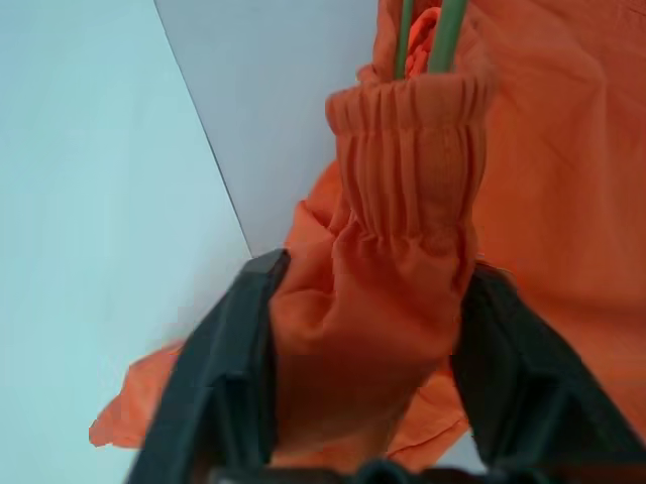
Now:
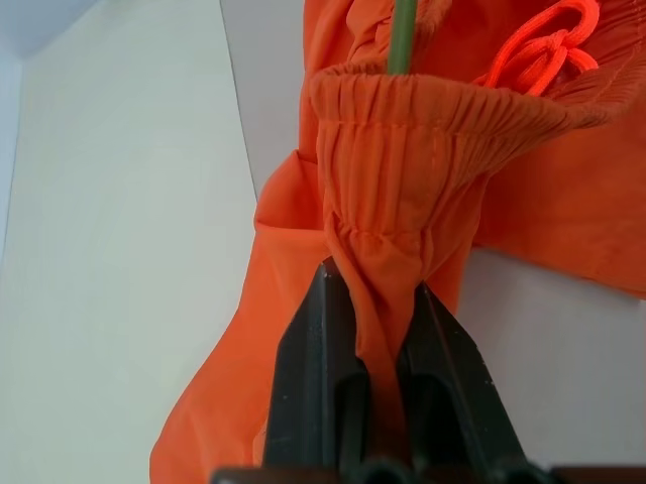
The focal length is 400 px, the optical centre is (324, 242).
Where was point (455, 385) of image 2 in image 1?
on the gripper
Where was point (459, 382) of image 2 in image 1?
on the gripper
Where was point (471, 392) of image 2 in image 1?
on the gripper
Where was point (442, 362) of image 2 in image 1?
on the gripper
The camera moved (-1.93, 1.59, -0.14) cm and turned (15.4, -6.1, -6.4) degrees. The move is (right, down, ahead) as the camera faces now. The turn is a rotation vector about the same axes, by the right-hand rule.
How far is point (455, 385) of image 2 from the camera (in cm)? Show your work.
Match in image 1: it moves with the camera, so can't triangulate
Estimated depth ≈ 6.0 cm
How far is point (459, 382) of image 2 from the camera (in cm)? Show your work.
Match in image 1: it moves with the camera, so can't triangulate
Estimated depth ≈ 6.0 cm
